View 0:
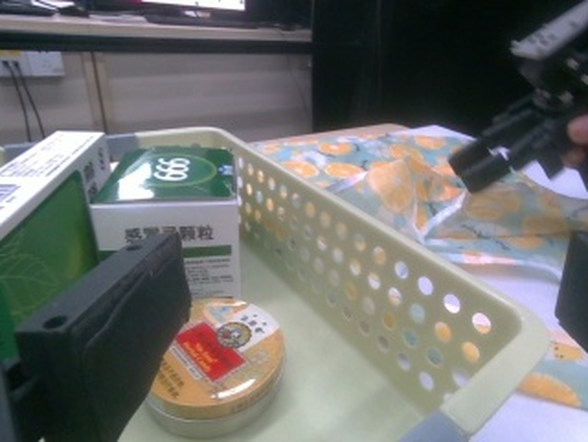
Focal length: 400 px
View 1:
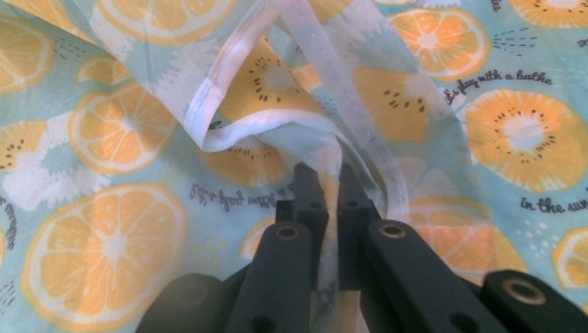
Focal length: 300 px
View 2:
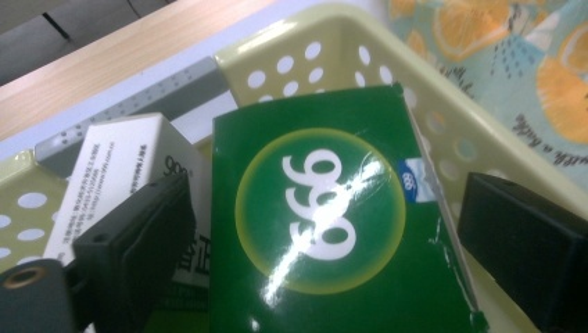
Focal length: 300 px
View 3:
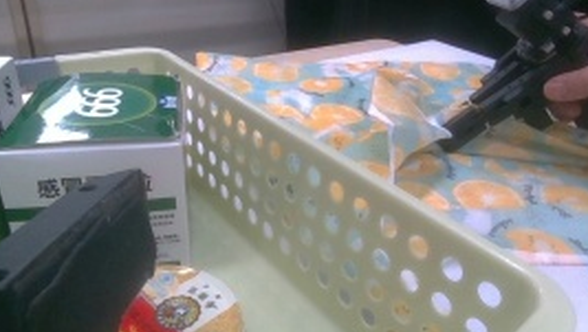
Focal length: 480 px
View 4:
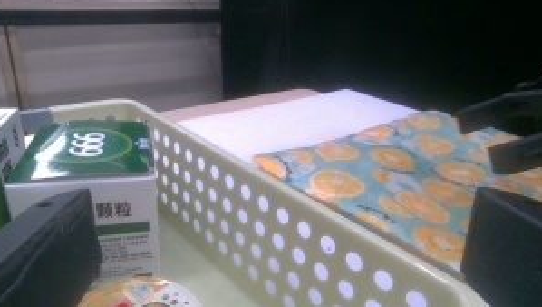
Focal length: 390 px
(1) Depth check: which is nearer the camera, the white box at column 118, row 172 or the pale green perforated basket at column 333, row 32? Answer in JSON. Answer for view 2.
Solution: {"answer": "white box"}
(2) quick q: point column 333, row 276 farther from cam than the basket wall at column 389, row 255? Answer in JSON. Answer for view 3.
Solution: {"answer": true}
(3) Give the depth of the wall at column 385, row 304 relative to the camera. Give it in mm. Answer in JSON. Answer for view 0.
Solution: {"answer_mm": 204}
